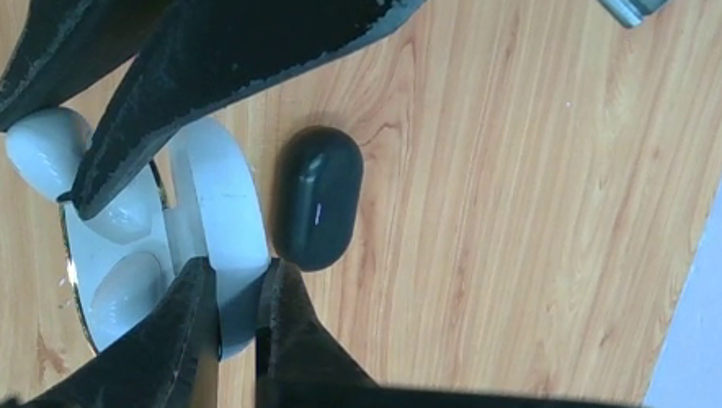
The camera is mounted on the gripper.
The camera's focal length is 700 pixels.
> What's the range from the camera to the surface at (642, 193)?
I'd estimate 50.9 centimetres.
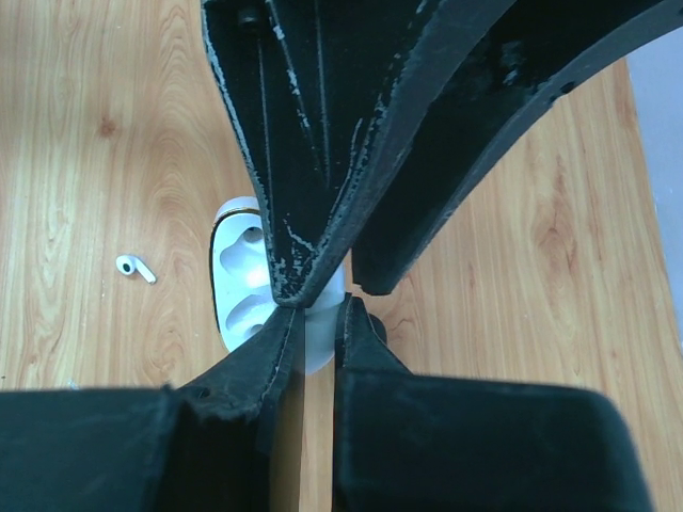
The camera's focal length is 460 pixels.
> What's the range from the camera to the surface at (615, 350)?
I'd estimate 48.3 centimetres.
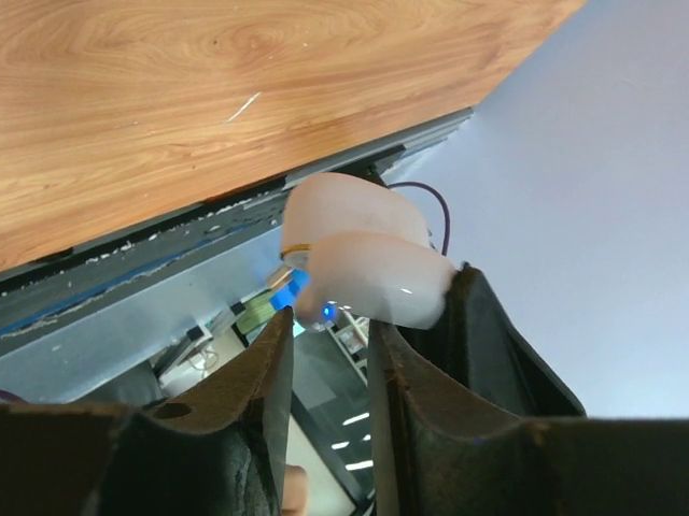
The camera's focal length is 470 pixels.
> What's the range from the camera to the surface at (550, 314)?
I'd estimate 85.6 centimetres.
